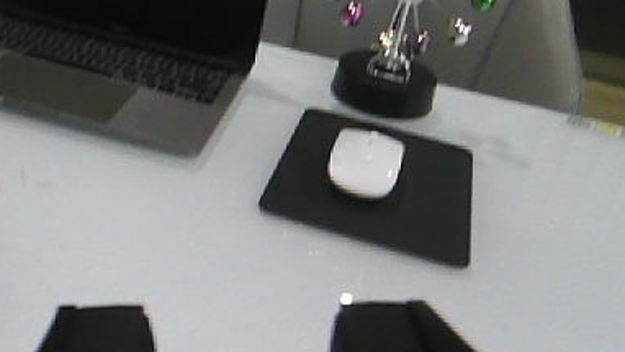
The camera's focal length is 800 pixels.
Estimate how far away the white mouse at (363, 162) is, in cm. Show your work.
True size ≈ 5.7 cm
Endpoints: (331, 152), (397, 174)
Size in pixels = √((397 - 331)² + (174 - 152)²) = 70 px
Depth = focal length × true size / size in pixels = 800 × 5.7 / 70 = 65.1 cm
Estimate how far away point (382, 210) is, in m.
0.640
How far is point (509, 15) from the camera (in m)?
0.992
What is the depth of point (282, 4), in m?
1.034
